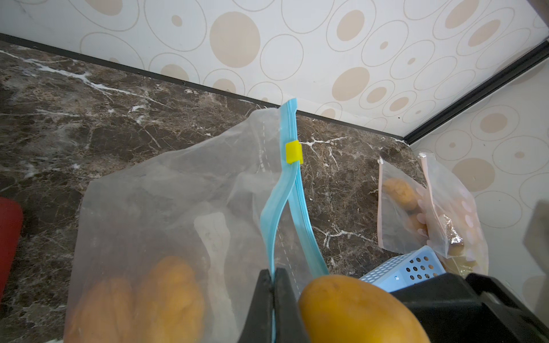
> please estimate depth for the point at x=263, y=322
2.5 inches or so.
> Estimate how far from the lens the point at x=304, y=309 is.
Roughly 3.5 inches from the viewpoint.
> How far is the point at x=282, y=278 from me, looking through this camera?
Depth: 3.4 inches.
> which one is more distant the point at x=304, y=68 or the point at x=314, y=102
That would be the point at x=314, y=102.
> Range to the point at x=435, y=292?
That's 5.0 inches.
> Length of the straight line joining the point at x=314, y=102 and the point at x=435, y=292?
That's roughly 20.8 inches.
